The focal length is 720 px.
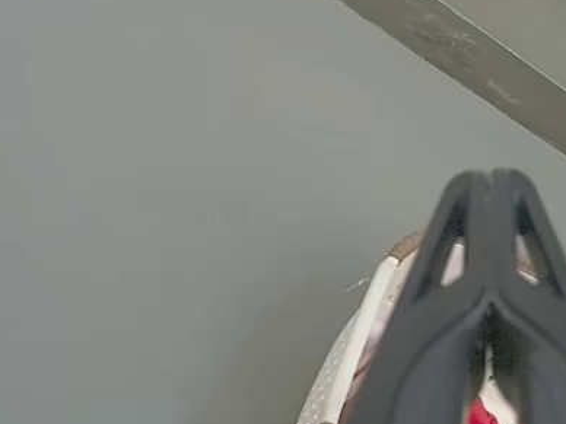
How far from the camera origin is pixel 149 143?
0.616 metres

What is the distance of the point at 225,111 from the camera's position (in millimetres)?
660

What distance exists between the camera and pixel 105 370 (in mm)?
519

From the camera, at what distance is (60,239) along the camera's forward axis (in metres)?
0.554

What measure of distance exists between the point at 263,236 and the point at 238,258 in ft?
0.096

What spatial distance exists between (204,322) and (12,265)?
5.19 inches

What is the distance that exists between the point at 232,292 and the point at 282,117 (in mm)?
183

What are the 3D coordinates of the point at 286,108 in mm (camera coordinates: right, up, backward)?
(4, 98, -686)

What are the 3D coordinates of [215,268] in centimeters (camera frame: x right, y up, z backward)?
(-4.9, -4.3, -58.1)

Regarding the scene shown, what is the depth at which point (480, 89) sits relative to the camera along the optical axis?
782 mm

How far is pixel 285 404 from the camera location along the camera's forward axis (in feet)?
1.788

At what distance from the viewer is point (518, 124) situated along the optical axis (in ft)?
2.597

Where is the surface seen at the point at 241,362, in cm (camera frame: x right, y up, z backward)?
(-2.7, -10.8, -55.2)

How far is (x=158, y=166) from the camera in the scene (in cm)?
60.8

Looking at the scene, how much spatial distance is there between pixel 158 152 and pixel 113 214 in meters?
0.068

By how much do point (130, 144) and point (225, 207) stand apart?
0.089m

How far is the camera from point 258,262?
597 millimetres
